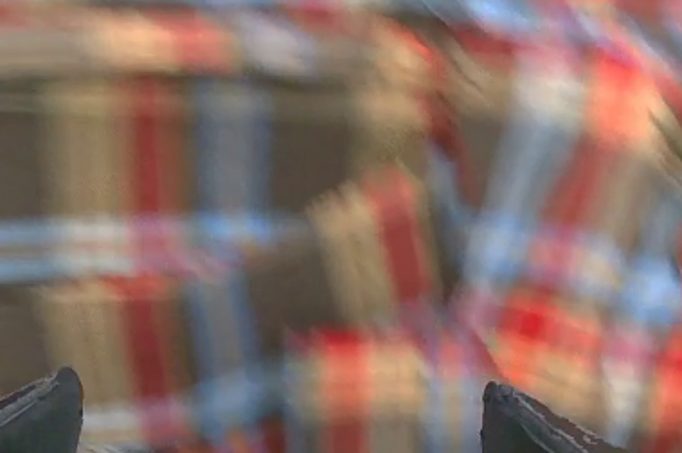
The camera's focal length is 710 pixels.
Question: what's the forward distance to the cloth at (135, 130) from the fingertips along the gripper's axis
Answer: 14.4 cm

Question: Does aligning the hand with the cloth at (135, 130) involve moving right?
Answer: no

